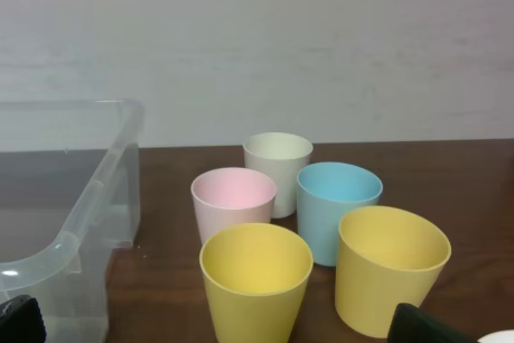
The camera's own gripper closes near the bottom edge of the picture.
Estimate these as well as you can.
Does the TCP fall short of the yellow cup located at (x=254, y=257) after 9.4 centimeters along its heading? Write 1 for yes and 0 for no.
1
In this wrist-cam shot, is the yellow cup located at (x=254, y=257) on the left or the right side of the fingers? Reply in plain English.
From the hand's current position, the yellow cup located at (x=254, y=257) is to the right.
